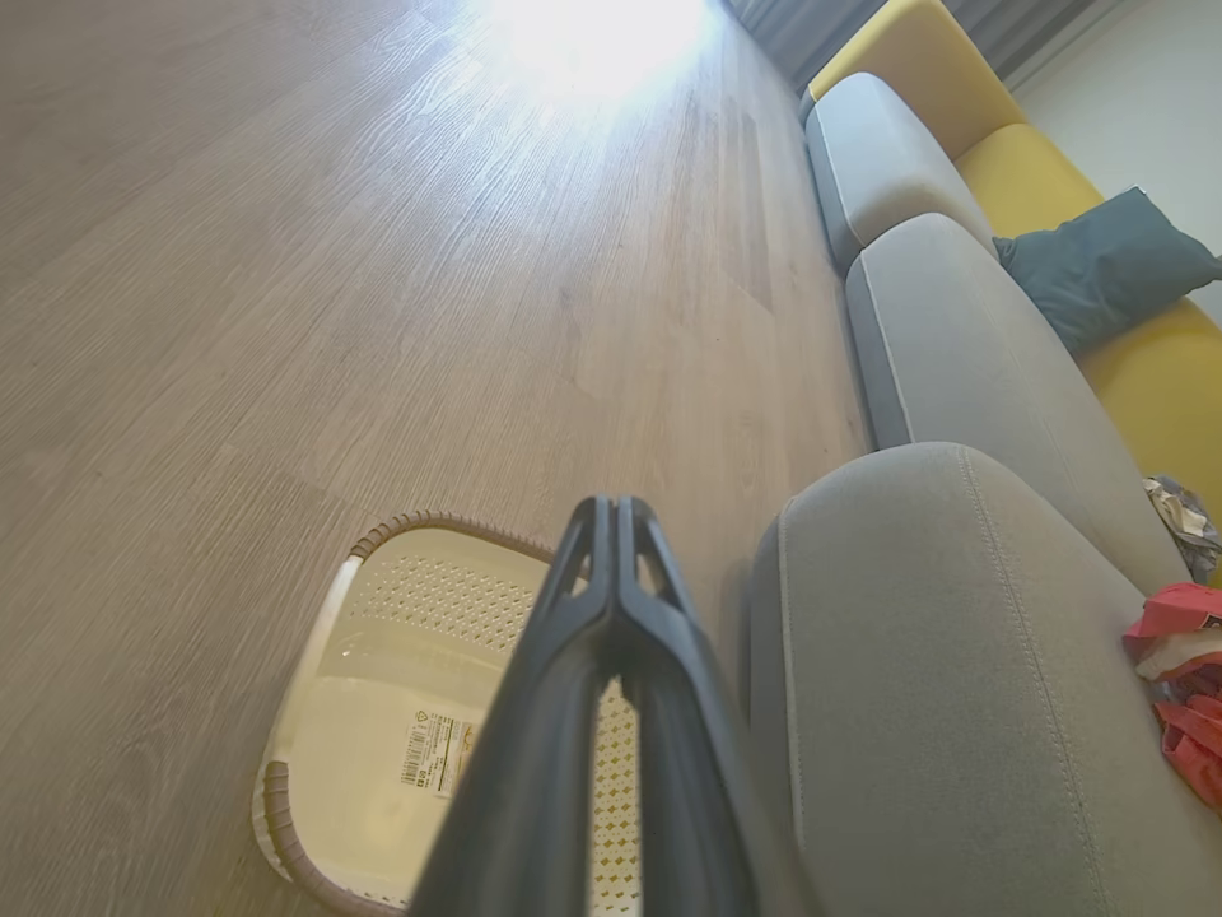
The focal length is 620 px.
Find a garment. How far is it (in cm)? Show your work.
Position in the image: (1180, 507)
Edges: (1162, 475), (1214, 571)
Span in pixels = sqrt((1214 - 1162)**2 + (571 - 475)**2) = 109 px
Actual span ~ 18.6 cm
Depth = focal length * actual span / span in pixels = 620 * 18.6 / 109 = 105.8 cm
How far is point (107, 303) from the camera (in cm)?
49.4
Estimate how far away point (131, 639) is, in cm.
40.0
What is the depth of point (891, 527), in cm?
62.1
